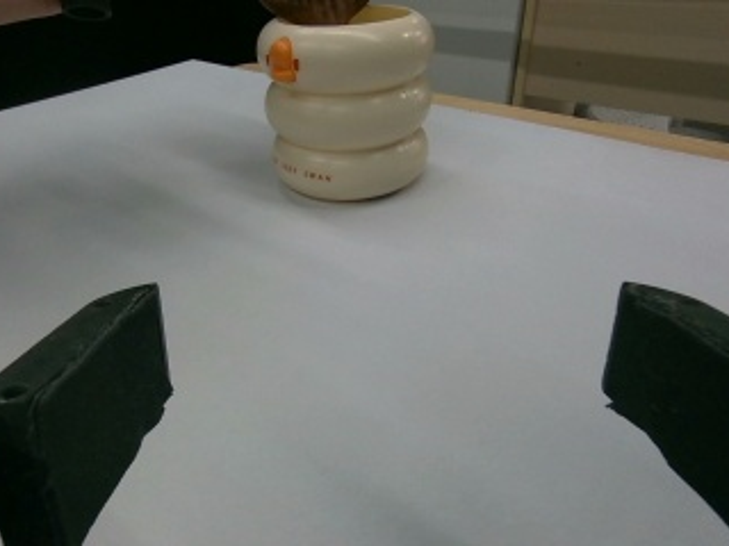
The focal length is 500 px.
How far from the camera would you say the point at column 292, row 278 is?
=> ~24.5 cm.
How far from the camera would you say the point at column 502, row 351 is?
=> ~20.2 cm.
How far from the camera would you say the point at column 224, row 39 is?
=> ~106.1 cm.
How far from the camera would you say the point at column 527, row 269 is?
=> ~24.7 cm.
